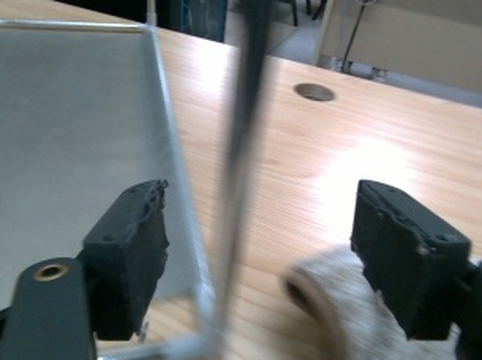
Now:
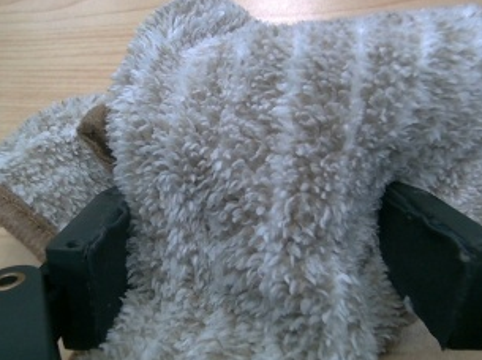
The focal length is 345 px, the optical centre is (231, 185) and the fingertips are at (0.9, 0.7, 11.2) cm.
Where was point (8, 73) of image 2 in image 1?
[269, 207]
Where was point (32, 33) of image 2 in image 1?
[281, 187]
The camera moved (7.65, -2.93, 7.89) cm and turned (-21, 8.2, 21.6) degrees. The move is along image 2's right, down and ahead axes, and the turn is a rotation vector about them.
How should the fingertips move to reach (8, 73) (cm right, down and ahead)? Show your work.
Same point in image 1: (269, 207)
Lens distortion: small
Without the rotation = (269, 207) rotated by (21, -8.2, -21.6) degrees = (202, 73)
Shift in x = 202 - 8 = 194 px
Pixels from centre = 202 - 231 = -29 px
Depth = (focal length × move right - pixels from centre × move ahead) / shift = (345 × 7.65 - (-29) × 7.89) / 194 = (2639.25 - (-228.81)) / 194 = 2868.06 / 194 = 14.8 cm
Right of the camera ≈ -9.7 cm
Down from the camera ≈ -4.9 cm
Offset = (right, down, depth) - fingertips = (-9.7, -4.9, 14.8) - (0.9, 0.7, 11.2) = (-10.6, -5.6, 3.6) cm
Would closing now pinch that exact spot? no
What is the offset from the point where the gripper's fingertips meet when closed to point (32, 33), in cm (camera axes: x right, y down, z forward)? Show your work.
Same point in image 1: (281, 187)
Lens distortion: small
Without the rotation = (281, 187) rotated by (21, -8.2, -21.6) degrees = (206, 48)
Shift in x = 206 - 32 = 174 px
Pixels from centre = 206 - 231 = -25 px
Depth = (focal length × move right - pixels from centre × move ahead) / shift = (345 × 7.65 - (-25) × 7.89) / 174 = (2639.25 - (-197.25)) / 174 = 2836.5 / 174 = 16.3 cm
Right of the camera ≈ -9.5 cm
Down from the camera ≈ -7.3 cm
Offset = (right, down, depth) - fingertips = (-9.5, -7.3, 16.3) - (0.9, 0.7, 11.2) = (-10.4, -8.0, 5.1) cm
Would closing now pinch that exact spot? no
